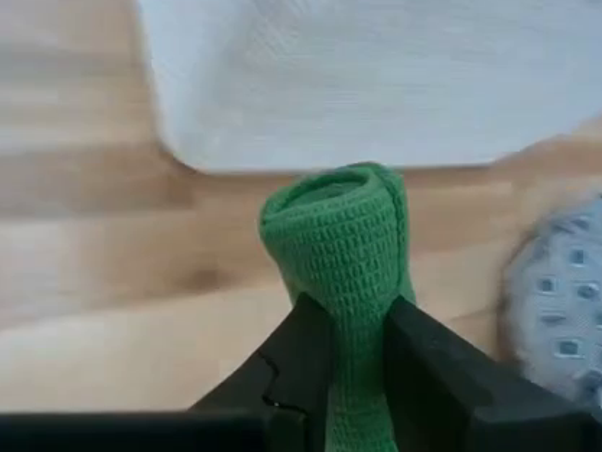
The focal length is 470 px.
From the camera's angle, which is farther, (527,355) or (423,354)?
(527,355)

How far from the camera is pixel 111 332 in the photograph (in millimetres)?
204

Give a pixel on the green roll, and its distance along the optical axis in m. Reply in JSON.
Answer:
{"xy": [350, 241], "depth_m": 0.092}

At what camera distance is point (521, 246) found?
358 mm

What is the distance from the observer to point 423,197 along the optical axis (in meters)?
0.324

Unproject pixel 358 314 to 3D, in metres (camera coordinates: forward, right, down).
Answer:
(0.094, 0.012, 0.018)

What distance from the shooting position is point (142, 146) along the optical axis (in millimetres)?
239

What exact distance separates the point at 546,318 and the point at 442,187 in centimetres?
11.2

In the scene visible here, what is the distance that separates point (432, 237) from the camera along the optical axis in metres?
0.315

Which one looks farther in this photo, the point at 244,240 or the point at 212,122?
the point at 244,240

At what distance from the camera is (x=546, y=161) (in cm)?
41.6

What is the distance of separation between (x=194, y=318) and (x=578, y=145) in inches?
16.42

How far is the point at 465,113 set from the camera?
0.782 feet

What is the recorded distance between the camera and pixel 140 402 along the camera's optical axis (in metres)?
0.199

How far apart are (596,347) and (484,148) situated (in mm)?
141

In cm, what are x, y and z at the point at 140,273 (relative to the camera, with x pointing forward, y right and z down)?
(21.7, -7.4, 2.2)

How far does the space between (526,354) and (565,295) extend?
59 millimetres

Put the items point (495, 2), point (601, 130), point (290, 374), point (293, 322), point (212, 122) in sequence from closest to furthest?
point (290, 374), point (293, 322), point (495, 2), point (212, 122), point (601, 130)
